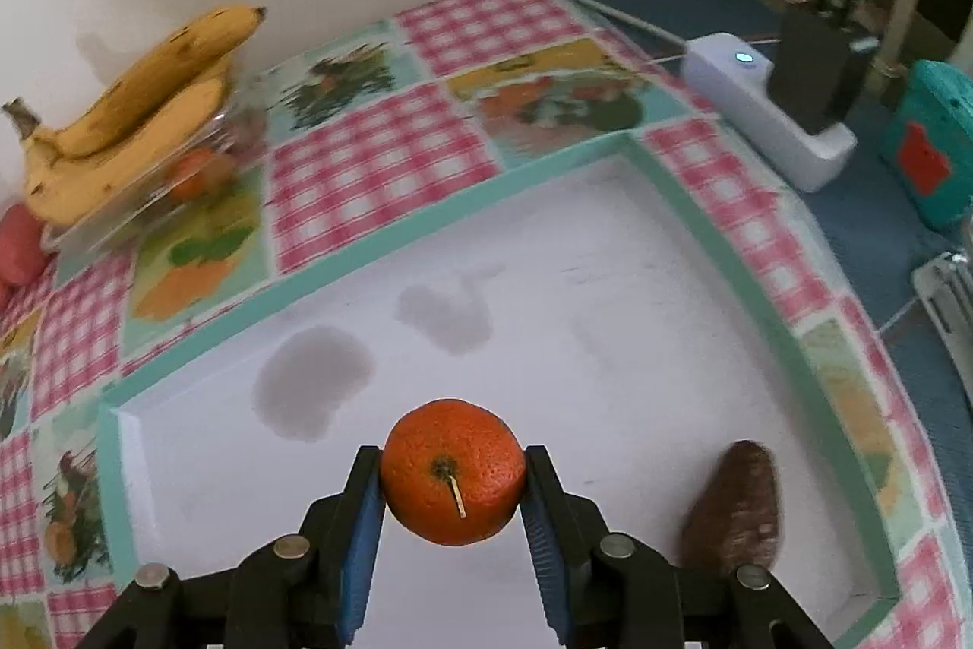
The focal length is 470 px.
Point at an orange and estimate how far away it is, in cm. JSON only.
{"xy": [451, 460], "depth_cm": 9.8}
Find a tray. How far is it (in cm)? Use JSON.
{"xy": [586, 306], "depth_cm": 17.8}
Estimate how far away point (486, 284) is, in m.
0.191
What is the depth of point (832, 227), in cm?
17.0
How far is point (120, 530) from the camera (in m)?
0.161
